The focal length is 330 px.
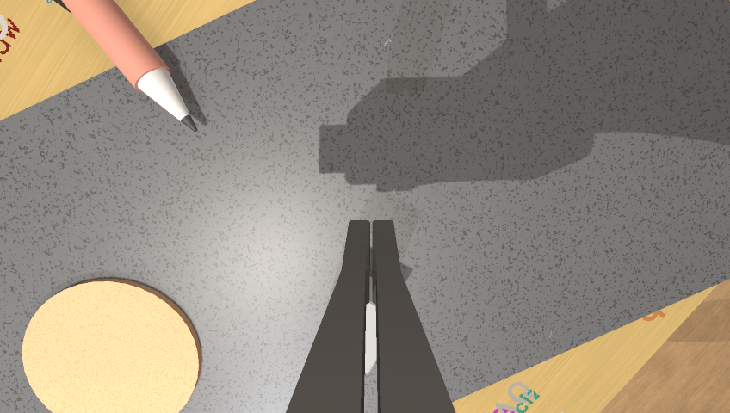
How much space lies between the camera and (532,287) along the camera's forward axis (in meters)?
0.204

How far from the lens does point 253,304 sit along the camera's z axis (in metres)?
0.196

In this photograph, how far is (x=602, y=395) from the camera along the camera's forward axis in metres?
0.220

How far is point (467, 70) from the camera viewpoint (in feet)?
0.596

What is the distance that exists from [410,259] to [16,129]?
221 mm

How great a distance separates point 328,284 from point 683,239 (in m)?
0.218

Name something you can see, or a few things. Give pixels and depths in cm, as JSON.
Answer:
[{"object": "coaster", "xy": [111, 350], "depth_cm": 19.2}, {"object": "marker", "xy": [131, 53], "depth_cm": 15.5}]

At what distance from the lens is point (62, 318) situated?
0.187m

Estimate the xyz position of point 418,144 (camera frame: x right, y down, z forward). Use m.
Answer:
(0.030, -0.034, 0.187)

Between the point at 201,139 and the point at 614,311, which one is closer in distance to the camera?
the point at 201,139

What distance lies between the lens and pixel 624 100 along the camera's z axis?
18.9cm

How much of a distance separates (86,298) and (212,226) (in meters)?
0.080

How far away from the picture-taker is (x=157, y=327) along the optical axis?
19.1cm

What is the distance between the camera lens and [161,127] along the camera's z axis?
17.8cm

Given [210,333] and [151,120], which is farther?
[210,333]

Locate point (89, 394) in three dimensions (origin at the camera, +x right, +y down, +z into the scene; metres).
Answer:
(-0.161, 0.110, 0.195)

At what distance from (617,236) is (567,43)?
11.7 centimetres
